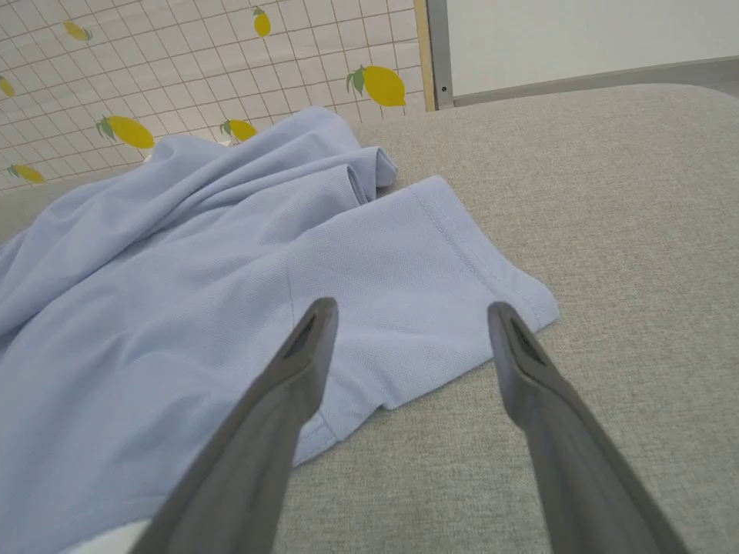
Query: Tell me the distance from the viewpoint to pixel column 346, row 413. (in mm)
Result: 166
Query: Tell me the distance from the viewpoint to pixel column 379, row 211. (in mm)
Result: 214
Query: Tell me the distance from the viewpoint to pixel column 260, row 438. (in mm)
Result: 66
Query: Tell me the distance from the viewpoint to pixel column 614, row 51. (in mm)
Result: 880
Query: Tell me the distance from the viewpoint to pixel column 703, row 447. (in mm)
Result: 132
